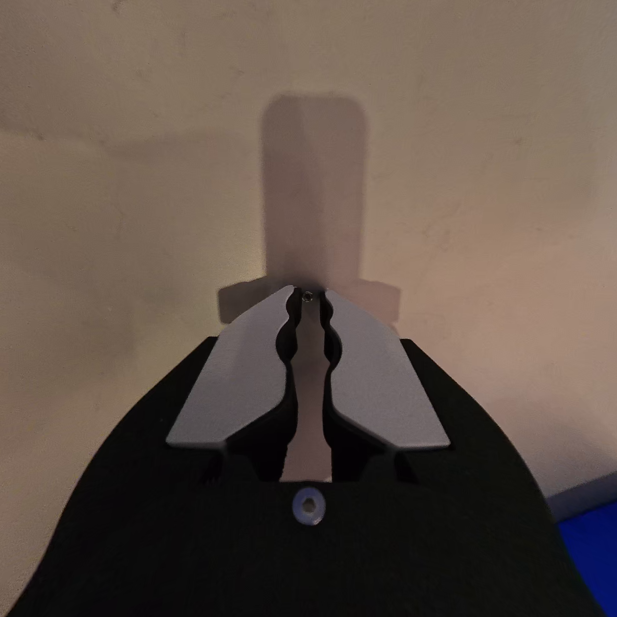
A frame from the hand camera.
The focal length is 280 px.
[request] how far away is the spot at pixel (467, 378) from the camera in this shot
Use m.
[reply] 0.160
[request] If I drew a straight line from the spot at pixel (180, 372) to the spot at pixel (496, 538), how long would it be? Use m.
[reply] 0.079
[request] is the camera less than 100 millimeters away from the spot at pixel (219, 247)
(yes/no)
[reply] no
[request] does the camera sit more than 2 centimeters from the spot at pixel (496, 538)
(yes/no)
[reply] yes
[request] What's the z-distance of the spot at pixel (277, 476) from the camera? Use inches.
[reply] 6.6
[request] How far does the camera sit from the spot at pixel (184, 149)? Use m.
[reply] 0.126
